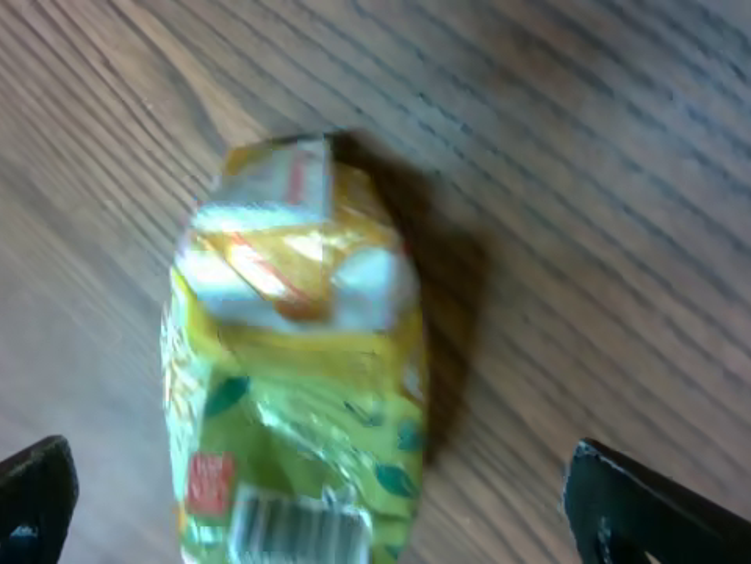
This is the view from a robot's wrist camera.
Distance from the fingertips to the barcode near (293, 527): 3 cm.
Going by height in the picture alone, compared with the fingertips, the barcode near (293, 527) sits lower.
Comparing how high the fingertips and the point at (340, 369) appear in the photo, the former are lower.
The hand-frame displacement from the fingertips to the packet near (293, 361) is 1 cm to the left, 1 cm up and 2 cm forward.
